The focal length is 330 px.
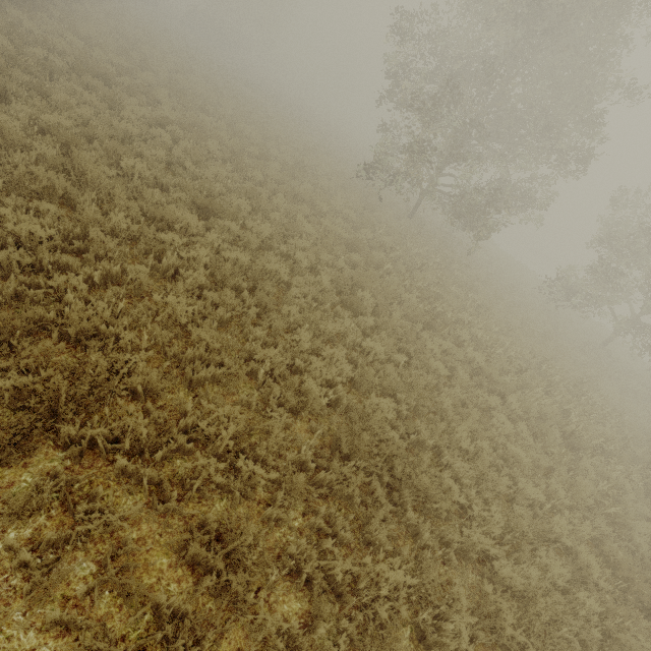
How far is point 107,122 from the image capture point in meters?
9.18

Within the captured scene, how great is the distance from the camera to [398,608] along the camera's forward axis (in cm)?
368

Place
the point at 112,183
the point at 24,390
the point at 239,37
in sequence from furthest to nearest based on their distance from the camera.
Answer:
the point at 239,37 > the point at 112,183 > the point at 24,390

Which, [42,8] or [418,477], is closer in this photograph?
[418,477]

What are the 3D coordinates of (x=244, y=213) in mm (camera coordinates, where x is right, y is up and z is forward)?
(-2284, 3175, 9195)

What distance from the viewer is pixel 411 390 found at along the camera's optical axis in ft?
22.7

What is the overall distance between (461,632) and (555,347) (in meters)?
15.7

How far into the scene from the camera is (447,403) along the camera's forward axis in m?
7.34

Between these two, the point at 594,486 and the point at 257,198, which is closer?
the point at 594,486

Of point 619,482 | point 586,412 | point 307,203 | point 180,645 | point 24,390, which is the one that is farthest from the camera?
point 307,203

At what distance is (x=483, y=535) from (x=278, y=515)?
3132 mm

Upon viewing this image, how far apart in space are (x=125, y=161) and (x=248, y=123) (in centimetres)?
1362

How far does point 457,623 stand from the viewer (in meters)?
3.90

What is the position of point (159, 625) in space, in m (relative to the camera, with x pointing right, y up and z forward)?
(-1.49, -2.68, 2.91)

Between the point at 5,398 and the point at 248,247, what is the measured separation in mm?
5813

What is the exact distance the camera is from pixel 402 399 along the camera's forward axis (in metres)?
6.76

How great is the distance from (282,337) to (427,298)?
262 inches

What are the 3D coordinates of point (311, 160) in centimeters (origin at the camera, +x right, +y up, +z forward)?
(-84, 1008, 1984)

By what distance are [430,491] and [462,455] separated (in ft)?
6.33

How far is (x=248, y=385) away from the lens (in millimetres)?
5398

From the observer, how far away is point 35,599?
2.50 meters

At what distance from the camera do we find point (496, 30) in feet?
48.5

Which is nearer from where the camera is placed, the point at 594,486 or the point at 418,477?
the point at 418,477
